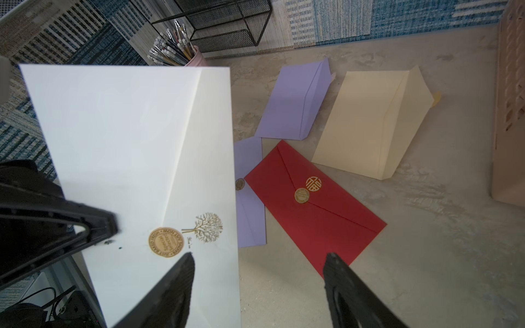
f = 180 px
Only counting the approach direction, the cream envelope at pixel (383, 101) is forward of the fingertip plane by 29.2 cm.
In the eye-in-hand camera, the up/down gap between the gripper's aim and the cream envelope at pixel (383, 101) is 2.9 cm up.
In the pointing direction, the distance still to close between the jaws and the red envelope at pixel (329, 224) is 14.9 cm.
The forward distance from the fingertips along the gripper's pointing direction to the gold seal at pixel (166, 240) is 4.2 cm.
The cream envelope at pixel (383, 101) lies to the gripper's right.
Measured left/right from the fingertips, the red envelope at pixel (329, 224) sits 10.4 cm to the right.
